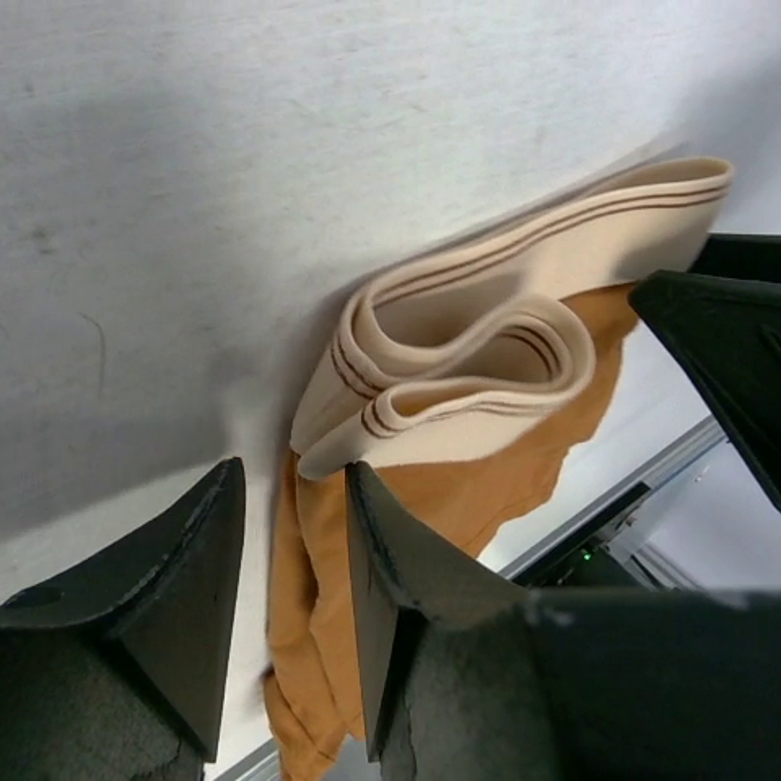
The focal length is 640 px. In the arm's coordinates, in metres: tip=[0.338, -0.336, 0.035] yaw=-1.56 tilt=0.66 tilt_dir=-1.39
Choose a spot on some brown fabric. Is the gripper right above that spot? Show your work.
Brown fabric: at (327, 659)
Going straight down, the gripper lands at: (258, 428)
Error right in the picture ≈ 0.011 m
Error up in the picture ≈ -0.121 m
Picture right, in the arm's axes = (cos(yaw), sin(yaw)) = (cos(-1.56), sin(-1.56)) = (0.011, -1.000)
Picture up, in the arm's axes = (-sin(yaw), cos(yaw)) = (1.000, 0.011)
Move = error right × picture right + error up × picture up = 0.011 × (0.011, -1.000) + (-0.121) × (1.000, 0.011) = (-0.121, -0.012) m
Target = tip + move = (0.338, -0.336) + (-0.121, -0.012) = (0.217, -0.348) m
Distance to move = √((-0.121)² + (-0.012)²) = 0.122 m
Lined up (within 0.02 m)? 0.122 ≥ 0.02, so no
